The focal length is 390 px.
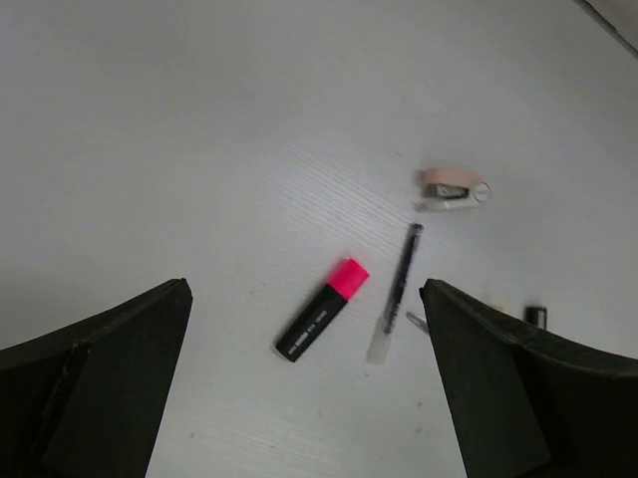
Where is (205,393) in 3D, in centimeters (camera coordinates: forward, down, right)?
(32.7, 12.6, -9.8)

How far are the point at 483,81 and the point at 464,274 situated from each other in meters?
0.205

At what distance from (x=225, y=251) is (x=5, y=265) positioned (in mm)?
157

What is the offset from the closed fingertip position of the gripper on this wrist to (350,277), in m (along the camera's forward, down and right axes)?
(0.201, 0.013, 0.031)

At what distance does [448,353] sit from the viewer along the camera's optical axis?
0.124 metres

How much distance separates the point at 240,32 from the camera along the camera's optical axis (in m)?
0.329

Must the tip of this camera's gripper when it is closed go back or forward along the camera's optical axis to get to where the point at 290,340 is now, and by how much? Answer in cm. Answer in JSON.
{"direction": "forward", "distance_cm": 18.8}

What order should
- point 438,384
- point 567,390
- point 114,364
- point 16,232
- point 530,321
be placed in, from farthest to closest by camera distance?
point 530,321
point 438,384
point 16,232
point 114,364
point 567,390

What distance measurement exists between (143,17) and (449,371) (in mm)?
339

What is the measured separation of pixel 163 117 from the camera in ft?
1.023

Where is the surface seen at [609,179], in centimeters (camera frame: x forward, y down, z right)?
(47.2, -7.9, 35.2)

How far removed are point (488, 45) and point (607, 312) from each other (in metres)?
0.350

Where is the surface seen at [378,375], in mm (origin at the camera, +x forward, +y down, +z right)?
(378, 128, 55)

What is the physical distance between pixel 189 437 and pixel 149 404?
246 millimetres

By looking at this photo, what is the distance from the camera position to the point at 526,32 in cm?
42.6

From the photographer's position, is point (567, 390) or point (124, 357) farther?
point (124, 357)

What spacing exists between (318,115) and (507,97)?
0.220 meters

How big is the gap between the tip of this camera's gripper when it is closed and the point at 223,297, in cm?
19.8

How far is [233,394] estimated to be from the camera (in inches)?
13.16

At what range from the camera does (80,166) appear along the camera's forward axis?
29.4cm

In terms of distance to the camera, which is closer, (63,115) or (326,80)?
(63,115)

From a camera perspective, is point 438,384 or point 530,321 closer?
point 438,384

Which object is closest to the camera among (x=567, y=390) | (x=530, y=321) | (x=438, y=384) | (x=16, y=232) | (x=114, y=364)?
(x=567, y=390)

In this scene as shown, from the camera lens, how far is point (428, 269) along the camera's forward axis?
15.47 inches

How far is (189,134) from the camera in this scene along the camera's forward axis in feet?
1.044

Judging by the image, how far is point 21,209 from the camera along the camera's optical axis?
28.2 centimetres

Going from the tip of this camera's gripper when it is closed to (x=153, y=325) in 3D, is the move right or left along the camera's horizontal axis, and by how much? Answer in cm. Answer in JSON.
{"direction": "left", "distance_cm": 4.5}
